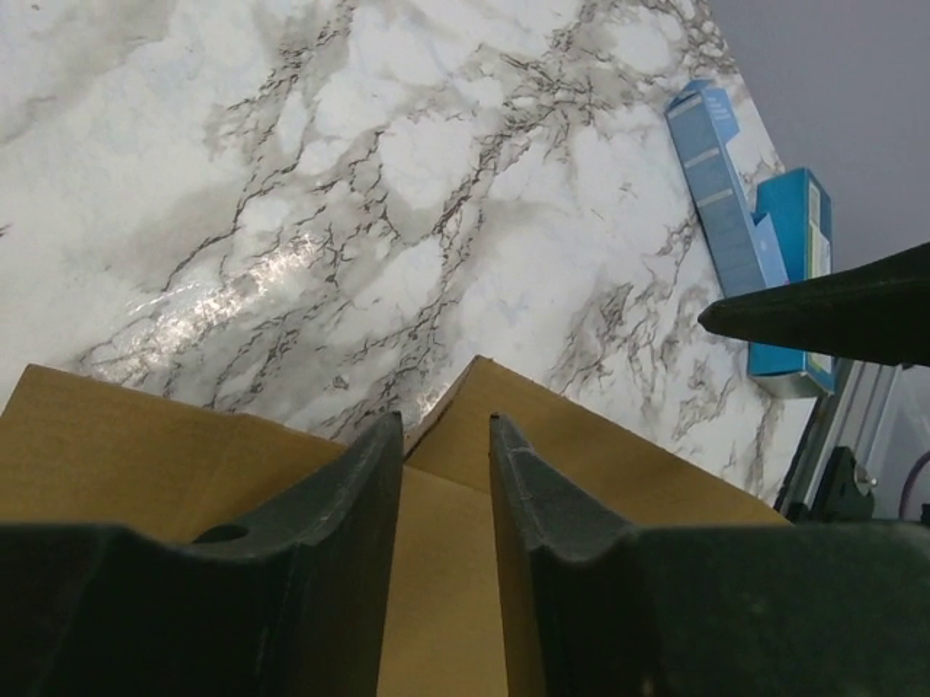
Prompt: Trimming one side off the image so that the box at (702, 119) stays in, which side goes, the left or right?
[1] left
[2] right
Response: 1

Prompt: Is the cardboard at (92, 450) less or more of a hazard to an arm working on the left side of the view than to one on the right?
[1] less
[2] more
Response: 2

